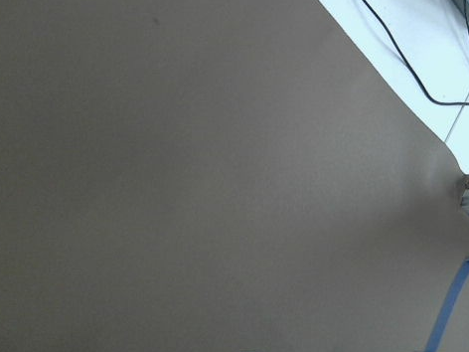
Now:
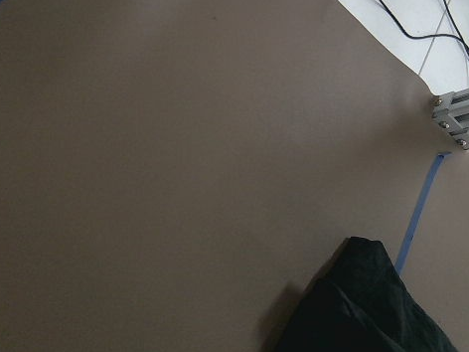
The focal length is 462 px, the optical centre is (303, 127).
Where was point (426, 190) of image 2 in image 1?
[447, 312]
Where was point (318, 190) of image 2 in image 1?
[278, 301]
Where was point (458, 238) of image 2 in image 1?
out of view
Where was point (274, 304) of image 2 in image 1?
out of view
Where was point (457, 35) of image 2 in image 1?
out of view
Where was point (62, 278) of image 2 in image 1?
out of view
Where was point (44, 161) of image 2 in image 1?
out of view
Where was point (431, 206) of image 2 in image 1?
[453, 338]
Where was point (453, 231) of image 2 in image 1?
out of view
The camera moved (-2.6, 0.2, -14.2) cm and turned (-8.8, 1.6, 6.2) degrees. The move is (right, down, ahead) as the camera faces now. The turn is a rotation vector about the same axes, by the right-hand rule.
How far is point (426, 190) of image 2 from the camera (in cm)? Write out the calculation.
In image 1: (447, 312)
Lens distortion: small
Without the rotation = (447, 312) rotated by (8.8, -1.6, -6.2) degrees = (441, 218)
Disparity in y = 218 - 190 = 28 px
Pixels from centre = 218 - 127 = 91 px
Depth = (focal length × move down - pixels from centre × move ahead) / disparity = (462 × 0.2 - 91 × (-14.2)) / 28 = (92.4 - (-1292.2)) / 28 = 1384.6 / 28 = 49.4 cm
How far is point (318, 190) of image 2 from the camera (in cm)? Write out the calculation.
In image 1: (278, 301)
Lens distortion: small
Without the rotation = (278, 301) rotated by (8.8, -1.6, -6.2) degrees = (281, 226)
Disparity in x = 281 - 318 = -37 px
Pixels from centre = 281 - 303 = -22 px
Depth = (focal length × move right - pixels from centre × move ahead) / disparity = (462 × (-2.6) - (-22) × (-14.2)) / (-37) = (-1201.2 - 312.4) / (-37) = -1513.6 / (-37) = 40.9 cm
